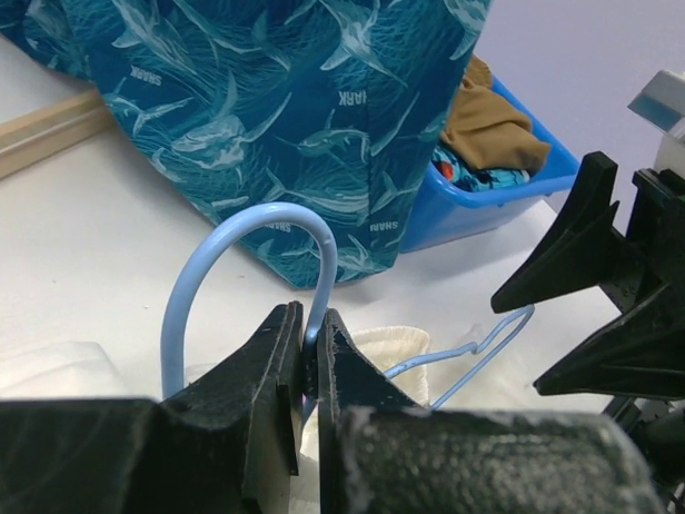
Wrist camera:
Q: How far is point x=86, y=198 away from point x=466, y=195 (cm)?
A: 34.5 cm.
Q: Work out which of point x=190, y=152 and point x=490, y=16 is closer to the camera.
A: Point x=190, y=152.
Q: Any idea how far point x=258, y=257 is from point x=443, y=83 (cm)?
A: 22.1 cm.
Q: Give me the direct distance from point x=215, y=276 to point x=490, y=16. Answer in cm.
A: 75.3 cm.
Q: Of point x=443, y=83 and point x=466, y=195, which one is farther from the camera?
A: Point x=466, y=195.
